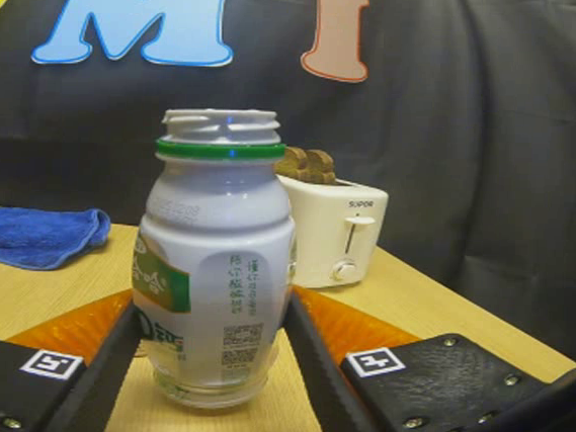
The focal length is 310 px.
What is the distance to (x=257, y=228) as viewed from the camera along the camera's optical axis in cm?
9.8

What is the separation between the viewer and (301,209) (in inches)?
14.14

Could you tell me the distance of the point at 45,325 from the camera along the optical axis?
0.258 feet

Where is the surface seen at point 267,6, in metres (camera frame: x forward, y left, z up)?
(0.447, -0.001, 0.441)

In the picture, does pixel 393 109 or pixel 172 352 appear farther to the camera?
pixel 393 109

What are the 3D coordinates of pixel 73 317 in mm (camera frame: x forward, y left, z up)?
(92, 79, -49)

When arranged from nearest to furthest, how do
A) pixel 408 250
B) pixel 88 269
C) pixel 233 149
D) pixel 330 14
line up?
pixel 233 149
pixel 88 269
pixel 330 14
pixel 408 250

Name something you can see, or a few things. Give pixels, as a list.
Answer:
- white water bottle [214, 259]

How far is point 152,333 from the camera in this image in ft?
0.354

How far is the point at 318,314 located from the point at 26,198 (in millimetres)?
567

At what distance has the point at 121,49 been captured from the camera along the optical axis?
38.7cm

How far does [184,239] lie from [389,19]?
2.446 feet

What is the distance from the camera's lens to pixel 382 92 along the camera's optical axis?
570 millimetres

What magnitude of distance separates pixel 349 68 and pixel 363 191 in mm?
335

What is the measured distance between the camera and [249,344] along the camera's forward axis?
113mm

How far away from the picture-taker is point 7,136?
0.357 m

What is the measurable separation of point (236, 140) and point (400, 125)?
0.607 metres
